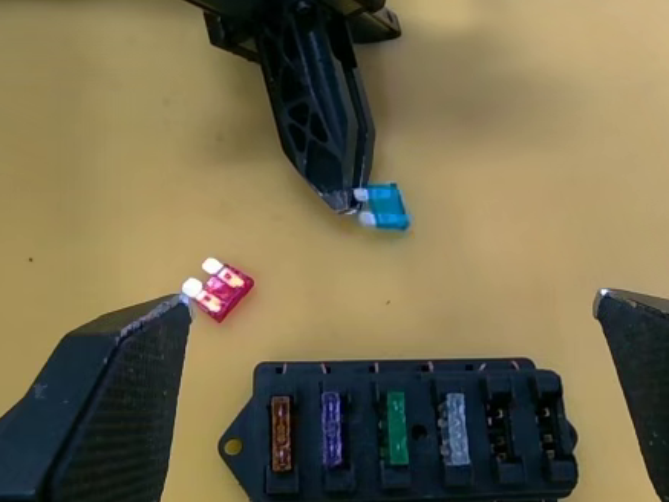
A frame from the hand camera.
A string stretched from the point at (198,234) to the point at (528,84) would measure 15.8 centimeters.
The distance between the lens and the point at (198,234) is 21.5 centimeters.
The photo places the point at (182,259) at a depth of 21.1 centimeters.
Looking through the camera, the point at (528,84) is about 26.6 centimeters away.
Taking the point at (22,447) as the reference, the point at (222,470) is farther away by 12.5 centimeters.
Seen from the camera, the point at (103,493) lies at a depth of 6.8 centimeters.
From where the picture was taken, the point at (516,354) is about 21.1 centimeters away.
